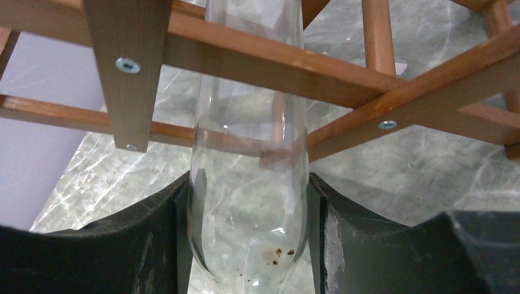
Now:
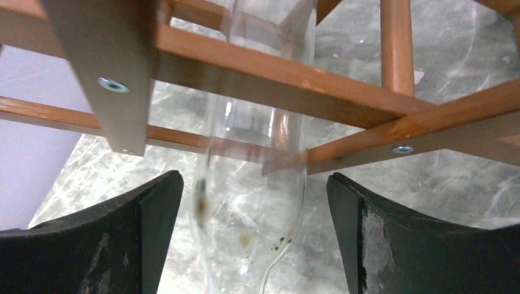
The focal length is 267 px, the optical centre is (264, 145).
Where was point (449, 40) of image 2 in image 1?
[428, 34]
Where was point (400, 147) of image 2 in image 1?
[385, 122]
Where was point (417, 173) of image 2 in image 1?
[406, 155]
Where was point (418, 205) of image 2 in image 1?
[408, 185]
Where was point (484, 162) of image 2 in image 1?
[466, 141]
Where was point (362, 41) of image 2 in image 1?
[348, 39]
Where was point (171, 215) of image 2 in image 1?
moved
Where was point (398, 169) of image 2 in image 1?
[388, 153]
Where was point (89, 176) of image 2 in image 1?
[90, 180]
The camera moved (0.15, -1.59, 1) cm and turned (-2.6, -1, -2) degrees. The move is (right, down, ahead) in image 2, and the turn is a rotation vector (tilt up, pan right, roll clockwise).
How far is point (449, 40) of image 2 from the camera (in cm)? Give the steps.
In image 1: (428, 34)
Lens distortion: small
With the camera's turn undone = (428, 34) rotated by (2.6, 1, 2) degrees = (442, 24)
Shift in y = 24 - 40 = -16 px
Pixels from centre = 24 - 145 = -121 px
Depth = (focal length * move down - pixels from centre * move ahead) / shift = (267 * (-1.59) - (-121) * 1) / (-16) = (-424.53 - (-121)) / (-16) = -303.53 / (-16) = 19.0 cm
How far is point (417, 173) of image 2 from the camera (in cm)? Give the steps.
In image 1: (406, 155)
Lens distortion: small
With the camera's turn undone = (406, 155) rotated by (2.6, 1, 2) degrees = (412, 148)
Shift in y = 148 - 173 = -25 px
Pixels from centre = 148 - 145 = 3 px
Depth = (focal length * move down - pixels from centre * move ahead) / shift = (267 * (-1.59) - 3 * 1) / (-25) = (-424.53 - 3) / (-25) = -427.53 / (-25) = 17.1 cm
